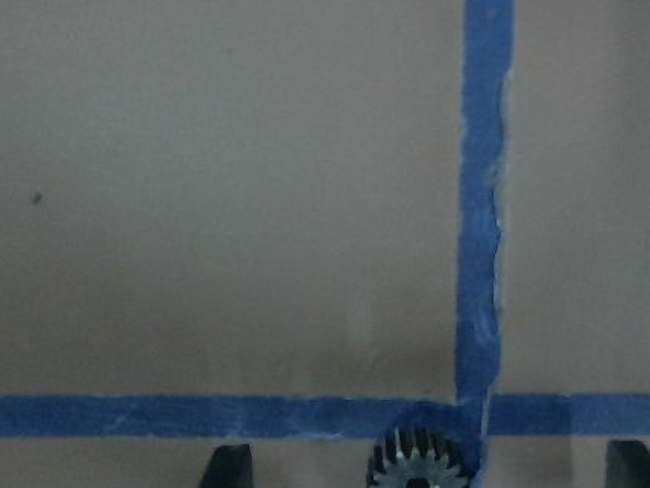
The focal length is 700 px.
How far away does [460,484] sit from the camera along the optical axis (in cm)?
15.2

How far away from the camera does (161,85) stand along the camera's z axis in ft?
0.469

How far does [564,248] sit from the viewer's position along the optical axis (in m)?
0.145

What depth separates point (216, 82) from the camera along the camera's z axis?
142 millimetres

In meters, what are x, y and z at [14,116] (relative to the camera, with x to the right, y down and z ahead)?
(-0.063, -0.026, 0.146)

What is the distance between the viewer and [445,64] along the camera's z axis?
13.8cm

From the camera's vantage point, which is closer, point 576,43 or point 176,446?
point 576,43

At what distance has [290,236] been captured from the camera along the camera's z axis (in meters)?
0.148

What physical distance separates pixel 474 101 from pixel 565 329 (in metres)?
0.053

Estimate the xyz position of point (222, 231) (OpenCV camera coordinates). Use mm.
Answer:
(-21, -3, 149)

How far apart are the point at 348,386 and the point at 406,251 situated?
3.3 centimetres

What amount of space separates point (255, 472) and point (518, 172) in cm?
8.7

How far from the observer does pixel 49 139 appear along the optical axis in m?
0.147

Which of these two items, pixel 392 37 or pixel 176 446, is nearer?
pixel 392 37

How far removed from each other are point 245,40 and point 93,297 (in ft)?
0.207

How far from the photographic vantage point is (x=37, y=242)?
0.152 m

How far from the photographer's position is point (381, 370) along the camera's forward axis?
0.153 m

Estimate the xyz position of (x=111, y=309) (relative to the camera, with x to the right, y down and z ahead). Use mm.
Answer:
(-45, 14, 154)

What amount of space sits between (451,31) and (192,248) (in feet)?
0.228

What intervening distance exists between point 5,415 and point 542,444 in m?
0.118
